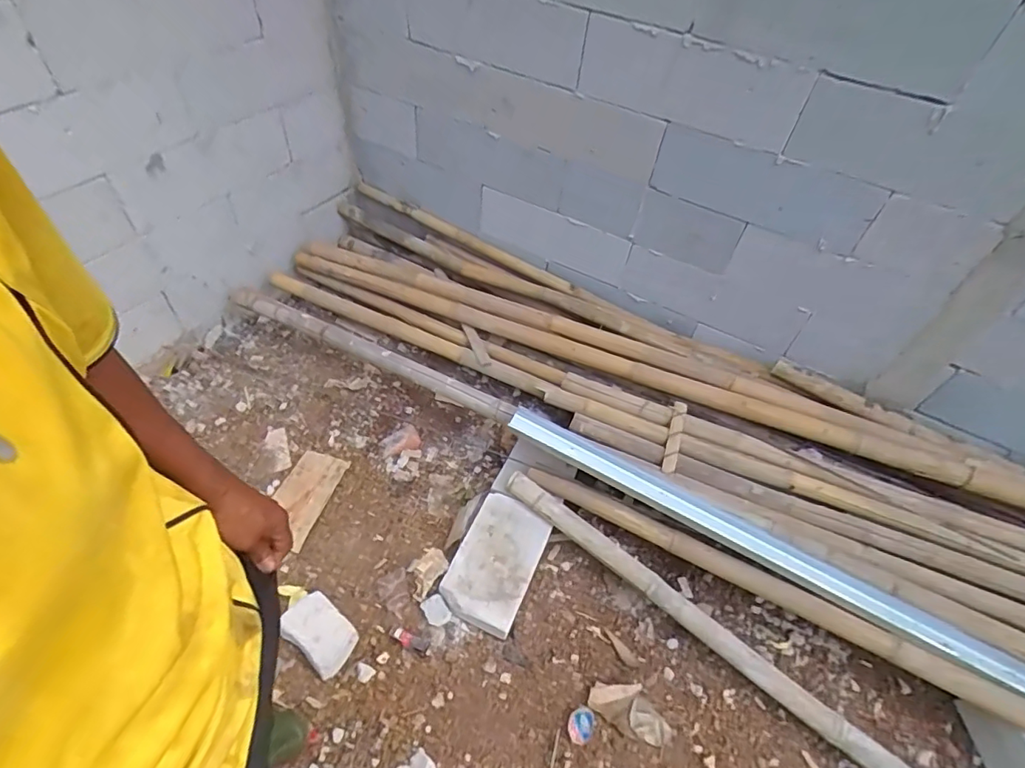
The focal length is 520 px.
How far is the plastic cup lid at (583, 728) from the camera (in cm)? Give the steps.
Edges: (582, 705), (582, 745)
Physical size ≈ 9.1 cm
Size in pixels = 745 - 705 = 40 px
Distance from the camera = focal length * physical size / size in pixels = 520 * 9.1 / 40 = 118.3 cm
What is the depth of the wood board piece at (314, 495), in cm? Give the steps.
Edges: (344, 460), (292, 551)
Physical size ≈ 29.9 cm
Size in pixels = sqrt((344 - 292)^2 + (551 - 460)^2) = 105 px
Distance from the camera = focal length * physical size / size in pixels = 520 * 29.9 / 105 = 148.1 cm
